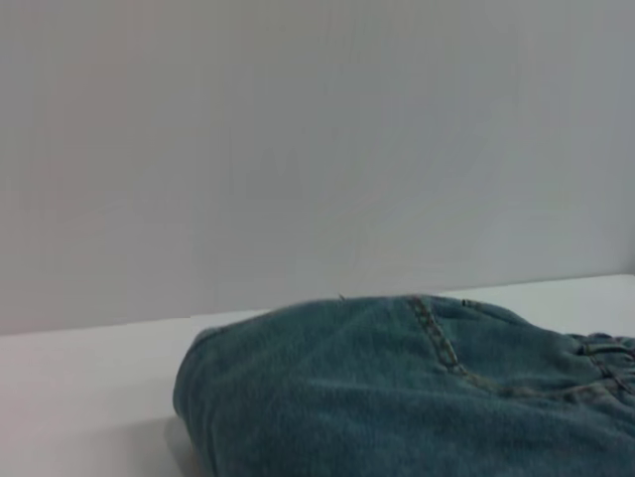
### Quick one: depth of the surface at [476, 117]?
I'd estimate 20.6 in.

### Need the farther of the surface at [370, 283] and the surface at [248, 93] from the camera.
The surface at [370, 283] is farther.

### Estimate the camera's range to the surface at [215, 46].
15.2 in from the camera.

### Tell me the distance from the camera to the surface at [362, 294].
The depth is 20.5 in.

### Depth-wise, which is further back, the surface at [387, 236] or the surface at [260, 41]?
That's the surface at [387, 236].

### Give the 3D distance separating the surface at [476, 117] and the surface at [387, 236].
~5.0 in

